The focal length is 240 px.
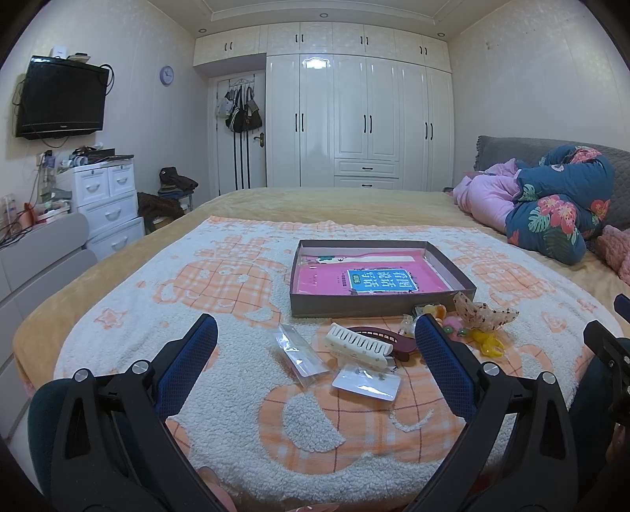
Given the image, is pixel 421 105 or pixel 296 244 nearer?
pixel 296 244

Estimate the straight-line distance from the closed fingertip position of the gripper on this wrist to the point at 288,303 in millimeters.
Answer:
259

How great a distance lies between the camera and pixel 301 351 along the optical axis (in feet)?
0.89

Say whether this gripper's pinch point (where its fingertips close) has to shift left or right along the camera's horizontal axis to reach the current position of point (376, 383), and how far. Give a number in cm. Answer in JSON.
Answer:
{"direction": "right", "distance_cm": 6.2}

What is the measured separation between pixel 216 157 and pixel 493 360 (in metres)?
3.70

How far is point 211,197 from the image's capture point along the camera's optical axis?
11.053 ft

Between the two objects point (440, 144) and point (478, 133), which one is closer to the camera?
point (478, 133)

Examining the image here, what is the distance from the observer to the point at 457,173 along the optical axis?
2.62 meters

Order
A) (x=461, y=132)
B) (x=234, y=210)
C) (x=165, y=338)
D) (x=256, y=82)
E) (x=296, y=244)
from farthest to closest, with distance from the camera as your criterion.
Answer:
1. (x=256, y=82)
2. (x=461, y=132)
3. (x=234, y=210)
4. (x=296, y=244)
5. (x=165, y=338)

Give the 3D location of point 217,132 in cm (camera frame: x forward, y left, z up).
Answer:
(302.5, 140.9, 171.8)

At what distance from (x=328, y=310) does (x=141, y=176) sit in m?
2.29

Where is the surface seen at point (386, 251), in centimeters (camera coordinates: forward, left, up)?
(54.3, -16.5, -0.2)

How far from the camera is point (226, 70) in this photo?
8.242 ft

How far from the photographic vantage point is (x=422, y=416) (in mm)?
174

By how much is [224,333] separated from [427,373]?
0.26 metres

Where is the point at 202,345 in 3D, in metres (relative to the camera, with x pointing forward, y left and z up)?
(0.087, 0.046, -0.039)

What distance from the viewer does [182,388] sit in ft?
0.22

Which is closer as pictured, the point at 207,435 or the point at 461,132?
the point at 207,435

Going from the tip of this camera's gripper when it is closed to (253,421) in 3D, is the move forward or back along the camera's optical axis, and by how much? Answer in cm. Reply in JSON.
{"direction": "forward", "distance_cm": 5.1}

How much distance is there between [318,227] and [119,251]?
2.071ft

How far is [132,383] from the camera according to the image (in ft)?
0.16

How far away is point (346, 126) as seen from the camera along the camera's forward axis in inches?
100.80

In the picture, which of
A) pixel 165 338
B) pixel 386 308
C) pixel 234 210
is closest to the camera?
pixel 165 338

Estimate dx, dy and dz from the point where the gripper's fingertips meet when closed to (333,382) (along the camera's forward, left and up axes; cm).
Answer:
(8.8, -1.9, -9.7)

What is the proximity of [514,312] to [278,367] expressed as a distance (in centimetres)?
32.4

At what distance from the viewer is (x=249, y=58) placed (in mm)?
2284

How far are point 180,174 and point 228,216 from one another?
6.981 ft
